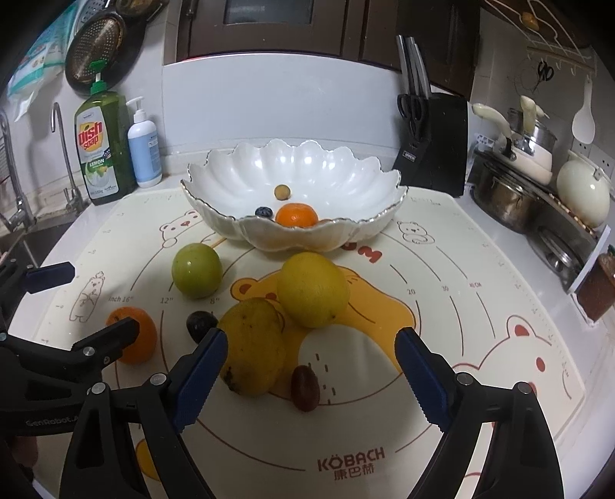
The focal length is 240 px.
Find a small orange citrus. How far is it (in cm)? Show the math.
Pixel: (293, 213)
Endpoints: (276, 214), (317, 215)
Size in the image = √((317 − 276)² + (215 − 214)²) = 41 px
Actual size ≈ 4.4 cm
Distance from the camera = focal length × actual size ÷ size in the image = 240 × 4.4 ÷ 41 = 25.8 cm
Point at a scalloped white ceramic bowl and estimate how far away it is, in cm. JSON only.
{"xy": [353, 196], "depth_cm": 34.7}
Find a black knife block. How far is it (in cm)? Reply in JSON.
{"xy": [441, 170], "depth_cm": 40.6}
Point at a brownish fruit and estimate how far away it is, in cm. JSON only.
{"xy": [304, 382], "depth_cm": 14.0}
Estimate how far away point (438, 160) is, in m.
0.391
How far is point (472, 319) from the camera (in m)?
0.208
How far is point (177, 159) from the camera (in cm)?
40.5
